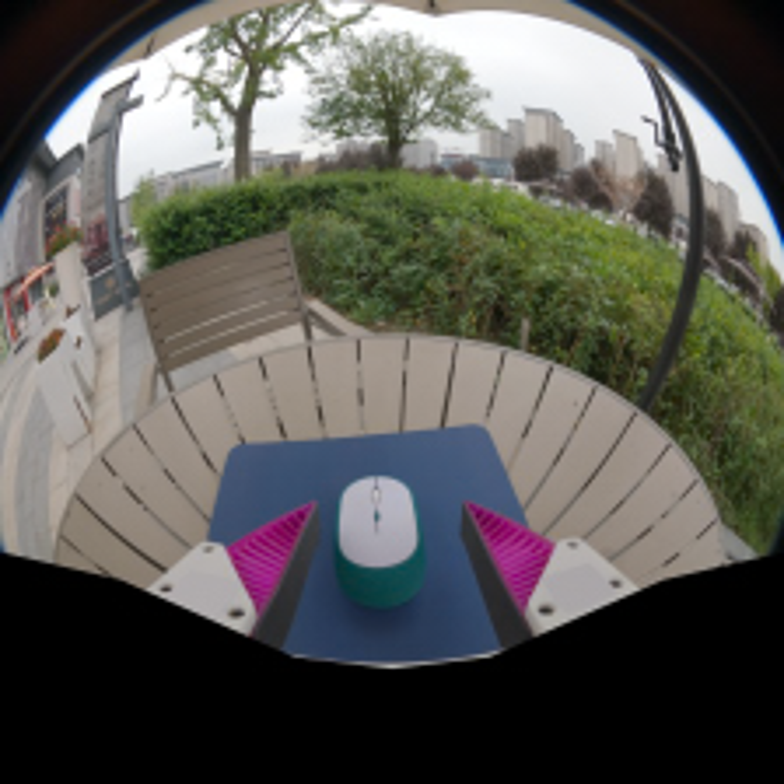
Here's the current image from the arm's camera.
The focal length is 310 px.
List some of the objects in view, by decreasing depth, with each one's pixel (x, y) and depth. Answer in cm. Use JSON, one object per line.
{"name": "brown slatted chair", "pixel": [201, 306], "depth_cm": 69.3}
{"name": "blue mouse pad", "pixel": [449, 621], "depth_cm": 15.7}

